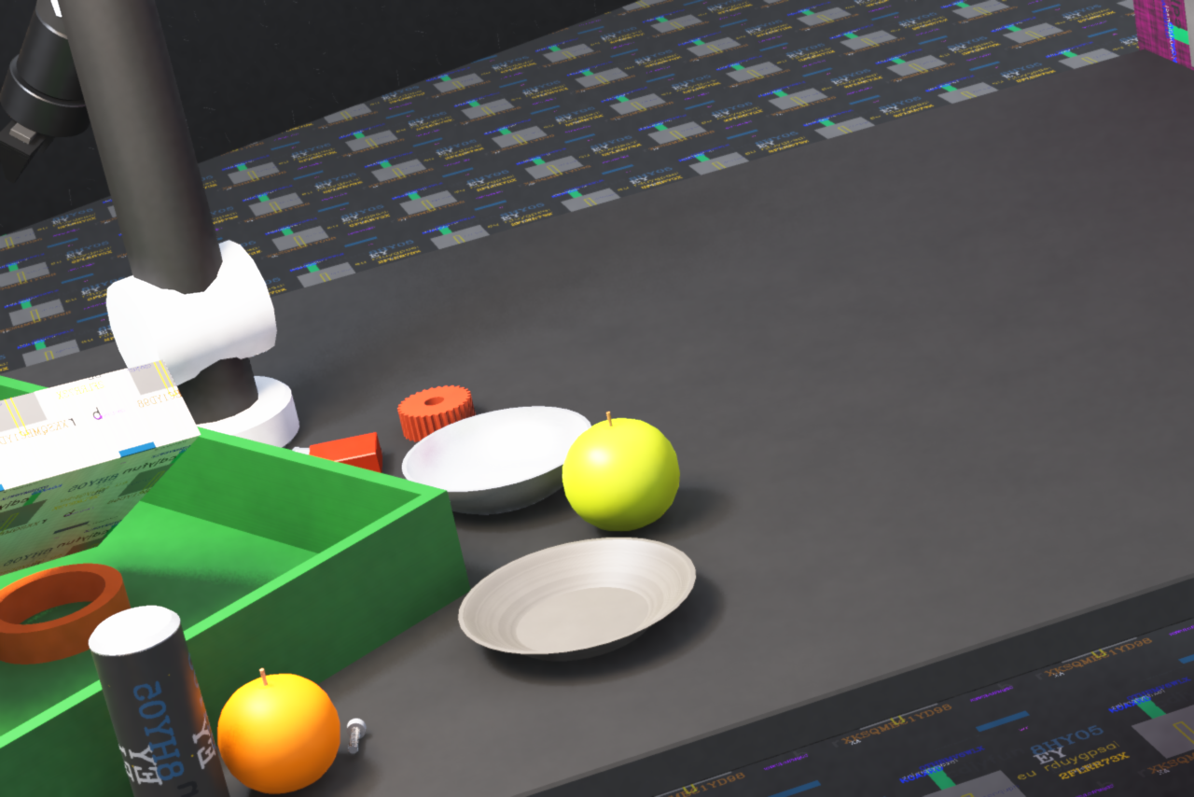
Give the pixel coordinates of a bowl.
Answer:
[497,458]

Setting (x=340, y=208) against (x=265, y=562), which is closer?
(x=265, y=562)

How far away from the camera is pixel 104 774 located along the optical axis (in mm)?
1648

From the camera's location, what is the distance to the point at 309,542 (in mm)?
1935

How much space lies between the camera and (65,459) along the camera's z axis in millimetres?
1738

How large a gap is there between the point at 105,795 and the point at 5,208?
371.7cm

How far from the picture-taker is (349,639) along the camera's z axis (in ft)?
5.803

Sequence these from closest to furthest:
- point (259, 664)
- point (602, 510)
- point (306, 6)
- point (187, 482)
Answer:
1. point (259, 664)
2. point (602, 510)
3. point (187, 482)
4. point (306, 6)

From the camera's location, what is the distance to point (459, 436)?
201.4 cm

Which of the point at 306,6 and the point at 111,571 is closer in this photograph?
the point at 111,571

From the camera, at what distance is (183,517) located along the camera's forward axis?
203.8 cm

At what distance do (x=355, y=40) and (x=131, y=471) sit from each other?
3.846m

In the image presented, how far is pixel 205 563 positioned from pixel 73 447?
233 mm

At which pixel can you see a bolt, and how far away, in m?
(355, 734), 1.668 m

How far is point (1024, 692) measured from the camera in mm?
2941

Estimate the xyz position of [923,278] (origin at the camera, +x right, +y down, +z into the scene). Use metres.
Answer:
(0.260, -0.096, 2.201)

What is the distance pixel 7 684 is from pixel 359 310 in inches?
25.31

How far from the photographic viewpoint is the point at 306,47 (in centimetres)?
550.6

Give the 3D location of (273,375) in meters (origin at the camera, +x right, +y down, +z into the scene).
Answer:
(-0.268, -0.019, 2.283)
